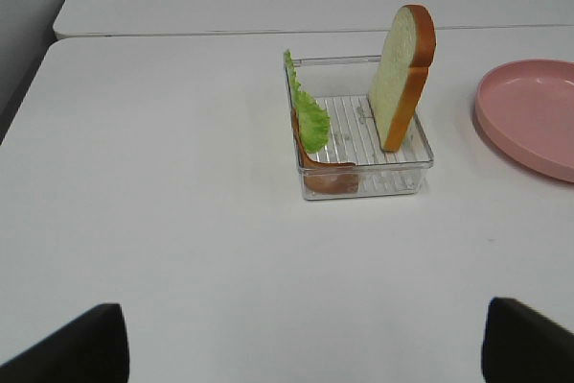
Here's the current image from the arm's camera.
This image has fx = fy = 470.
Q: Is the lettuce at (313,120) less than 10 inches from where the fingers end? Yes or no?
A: no
